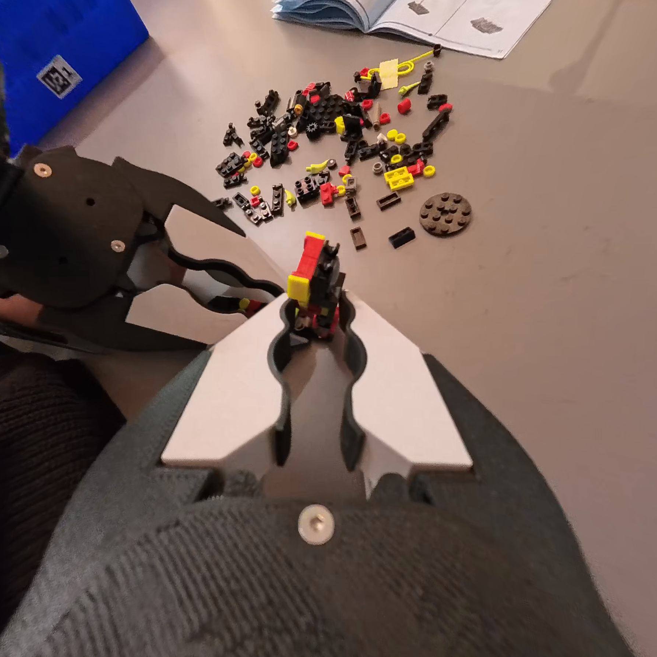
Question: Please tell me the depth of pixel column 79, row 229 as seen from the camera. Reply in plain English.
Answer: 13.1 cm.

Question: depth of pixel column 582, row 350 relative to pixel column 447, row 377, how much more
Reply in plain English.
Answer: Estimated 7.2 cm.

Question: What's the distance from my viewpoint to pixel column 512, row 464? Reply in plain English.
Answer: About 6.5 cm from the camera.

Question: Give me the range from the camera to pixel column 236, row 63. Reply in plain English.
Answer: Roughly 31.8 cm from the viewpoint.

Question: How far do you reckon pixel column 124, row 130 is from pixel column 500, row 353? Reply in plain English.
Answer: About 45.3 cm apart.

